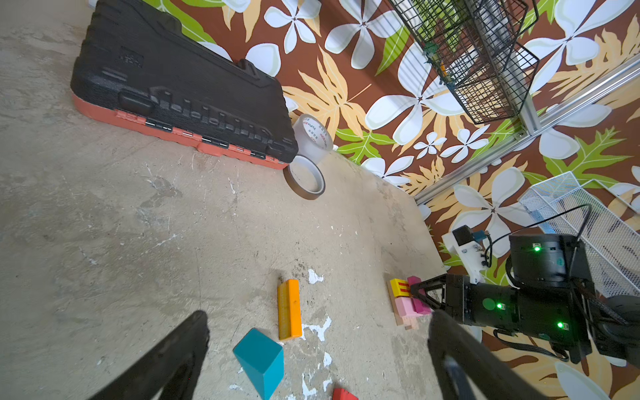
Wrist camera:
- Looking at this photo, what's the depth of the surface at (67, 267), in mm? Roughly is fine. Reply in plain English.
- I'd estimate 178 millimetres.
- Check whether the distance from the camera to the surface at (433, 384) is below 300 millimetres. (yes/no)
- no
- depth of the surface at (473, 14)
(Unit: mm) Roughly is fine. Reply in plain English.
- The depth is 402 millimetres.
- What's the z-distance of the surface at (171, 44) from the camera, in mm? Roughly is fine. Reply in plain English.
- 302 millimetres, roughly.
- Tell me the distance between the surface at (433, 384) and the surface at (473, 14). (Unit: mm) Roughly is fine. Reply in plain English.
- Straight line: 620 millimetres.
